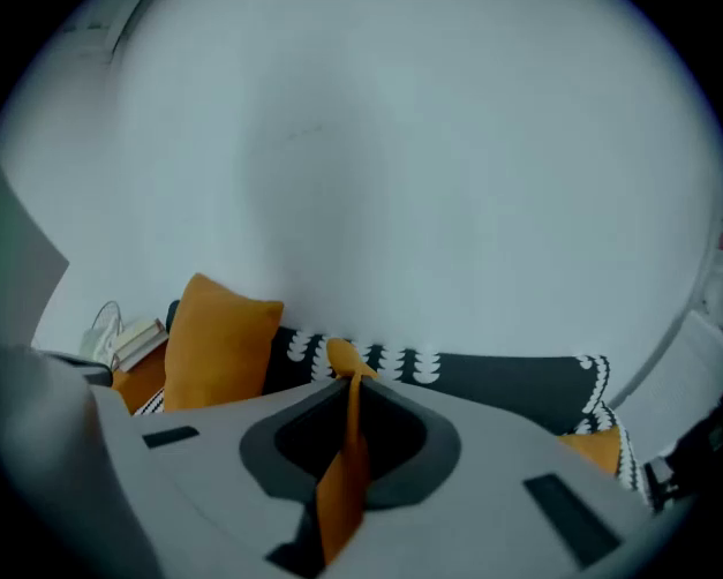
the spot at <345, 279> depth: 29.1 cm.
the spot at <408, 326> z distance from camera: 30.1 cm.
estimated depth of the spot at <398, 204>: 21.6 cm.
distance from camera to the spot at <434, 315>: 27.7 cm.
